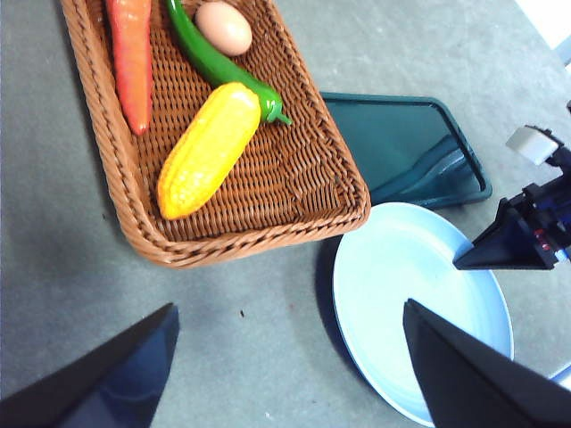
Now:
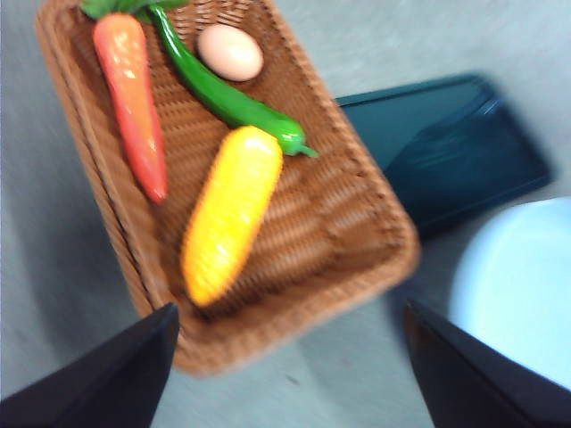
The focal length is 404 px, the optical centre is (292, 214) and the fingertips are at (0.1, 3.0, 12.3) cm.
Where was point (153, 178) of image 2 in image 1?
[140, 113]
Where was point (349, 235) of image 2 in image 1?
[309, 197]
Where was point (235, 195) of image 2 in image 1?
[218, 132]
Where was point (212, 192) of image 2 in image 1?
[197, 127]
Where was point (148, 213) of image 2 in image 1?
[130, 142]
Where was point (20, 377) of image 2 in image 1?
out of view
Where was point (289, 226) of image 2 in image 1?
[258, 183]
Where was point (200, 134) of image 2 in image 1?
[186, 90]
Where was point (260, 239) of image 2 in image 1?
[230, 186]
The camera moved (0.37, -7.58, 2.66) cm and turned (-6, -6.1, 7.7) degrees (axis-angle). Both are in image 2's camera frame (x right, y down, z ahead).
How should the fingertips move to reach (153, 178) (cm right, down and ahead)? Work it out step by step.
In image 1: (140, 113)
Lens distortion: small
With the camera's turn undone = (140, 113) rotated by (6, 6.1, -7.7) degrees = (169, 90)
Disparity in y = 90 - 178 = -88 px
Pixels from centre = 90 - 214 = -124 px
Depth = (focal length * move down - pixels from centre * move ahead) / disparity = (404 * (-7.58) - (-124) * 2.66) / (-88) = (-3062.32 - (-329.84)) / (-88) = -2732.48 / (-88) = 31.1 cm
Right of the camera = (x - centre x) * depth / focal length = (153 - 292) * 31.1 / 404 = -10.7 cm
Down from the camera = (y - centre y) * depth / focal length = (178 - 214) * 31.1 / 404 = -2.8 cm
Offset = (right, down, depth) - fingertips = (-10.7, -2.8, 31.1) - (0.1, 3.0, 12.3) = (-10.8, -5.8, 18.8) cm
Between the fingers? no
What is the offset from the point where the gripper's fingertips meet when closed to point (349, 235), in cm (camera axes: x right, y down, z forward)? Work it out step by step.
In image 1: (309, 197)
Lens distortion: small
With the camera's turn undone = (309, 197) rotated by (6, 6.1, -7.7) degrees = (347, 149)
Disparity in y = 149 - 235 = -86 px
Pixels from centre = 149 - 214 = -65 px
Depth = (focal length * move down - pixels from centre * move ahead) / disparity = (404 * (-7.58) - (-65) * 2.66) / (-86) = (-3062.32 - (-172.9)) / (-86) = -2889.42 / (-86) = 33.6 cm
Right of the camera = (x - centre x) * depth / focal length = (349 - 292) * 33.6 / 404 = 4.7 cm
Down from the camera = (y - centre y) * depth / focal length = (235 - 214) * 33.6 / 404 = 1.7 cm
Offset = (right, down, depth) - fingertips = (4.7, 1.7, 33.6) - (0.1, 3.0, 12.3) = (4.6, -1.3, 21.3) cm
Between the fingers? no
